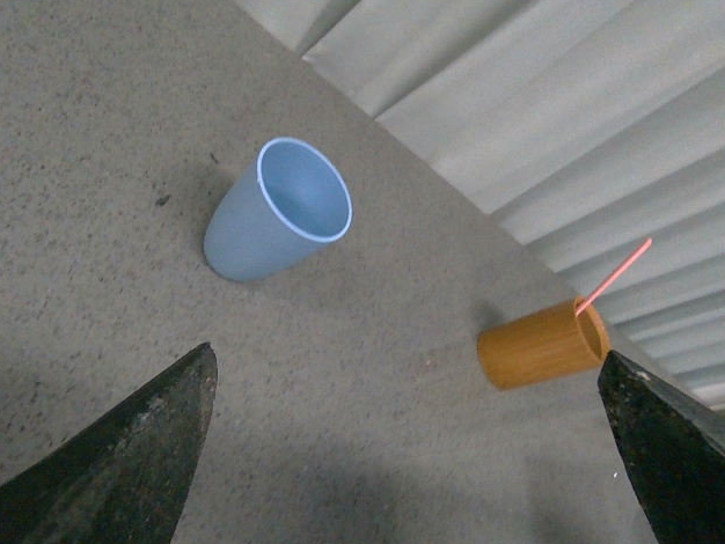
nearer to lens (the point at (38, 64) / the point at (12, 311)): point at (12, 311)
camera-to-point at (149, 288) distance (inches): 12.3
camera-to-point at (177, 395) distance (inches): 3.2
distance camera to the point at (687, 195) (inches): 27.0
camera-to-point at (36, 78) distance (inches): 12.5
the point at (462, 16) z distance from camera (inches): 20.9
est. distance the point at (687, 195) to the point at (36, 78) (inches): 31.5
